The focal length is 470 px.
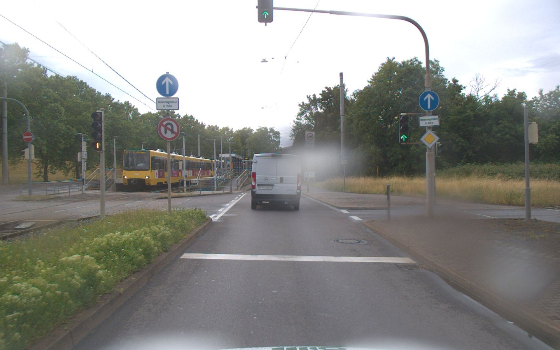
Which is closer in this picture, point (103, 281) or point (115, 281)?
point (103, 281)

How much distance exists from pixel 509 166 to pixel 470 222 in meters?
26.0

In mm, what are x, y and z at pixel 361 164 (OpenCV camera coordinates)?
(8338, -753, 50915)

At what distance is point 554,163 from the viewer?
116 ft

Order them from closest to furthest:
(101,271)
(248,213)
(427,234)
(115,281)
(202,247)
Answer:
(101,271)
(115,281)
(202,247)
(427,234)
(248,213)

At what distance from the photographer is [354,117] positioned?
49837 mm

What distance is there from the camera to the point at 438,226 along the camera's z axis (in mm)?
12198

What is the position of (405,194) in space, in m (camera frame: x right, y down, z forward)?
(7.38, 1.28, 28.67)

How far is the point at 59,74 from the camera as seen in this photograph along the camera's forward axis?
73.1 m

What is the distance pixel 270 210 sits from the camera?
17626mm

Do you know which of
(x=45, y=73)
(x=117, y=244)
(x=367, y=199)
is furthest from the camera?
(x=45, y=73)

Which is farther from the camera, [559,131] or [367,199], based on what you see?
[559,131]

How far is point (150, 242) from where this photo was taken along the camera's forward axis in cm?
719

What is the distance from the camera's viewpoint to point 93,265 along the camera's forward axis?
4.96 meters

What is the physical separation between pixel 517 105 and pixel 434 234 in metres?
38.9

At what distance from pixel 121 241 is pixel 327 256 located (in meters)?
3.57

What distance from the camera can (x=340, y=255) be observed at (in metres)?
8.50

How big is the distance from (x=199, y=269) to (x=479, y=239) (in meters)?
6.22

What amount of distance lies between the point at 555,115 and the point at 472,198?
2541 centimetres

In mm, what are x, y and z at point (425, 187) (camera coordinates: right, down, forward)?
(8564, 901, 28725)

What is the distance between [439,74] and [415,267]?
51.4 meters

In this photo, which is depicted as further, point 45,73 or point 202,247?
point 45,73

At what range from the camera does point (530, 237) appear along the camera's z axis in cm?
1021
